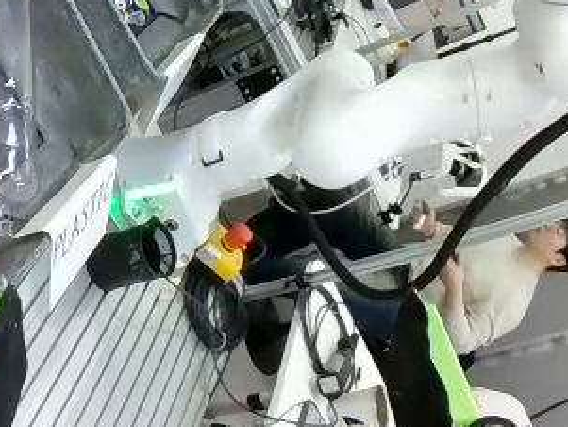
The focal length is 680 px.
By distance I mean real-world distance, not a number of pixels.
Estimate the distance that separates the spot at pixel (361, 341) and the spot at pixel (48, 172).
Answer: The distance is about 3.1 feet.
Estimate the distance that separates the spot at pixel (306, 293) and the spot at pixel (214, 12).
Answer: The distance is about 1.9 feet.
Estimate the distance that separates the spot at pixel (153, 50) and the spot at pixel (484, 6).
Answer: The distance is about 8.4 feet.
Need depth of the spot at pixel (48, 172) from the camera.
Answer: The depth is 2.1 feet.
